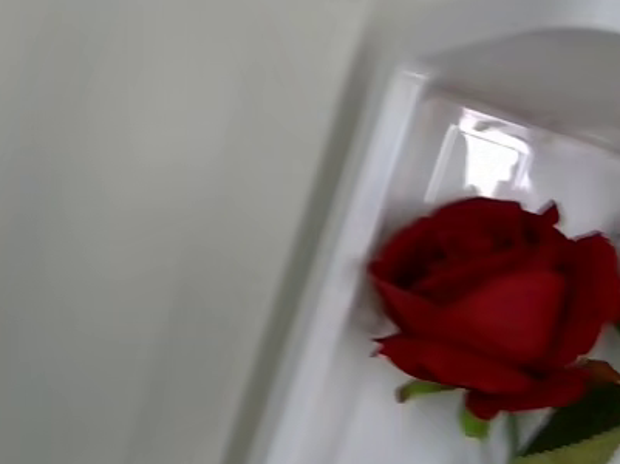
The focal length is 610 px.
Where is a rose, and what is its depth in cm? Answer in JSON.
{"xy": [493, 310], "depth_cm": 19.2}
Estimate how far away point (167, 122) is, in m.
0.261
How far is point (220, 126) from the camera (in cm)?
26.1
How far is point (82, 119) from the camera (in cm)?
26.1
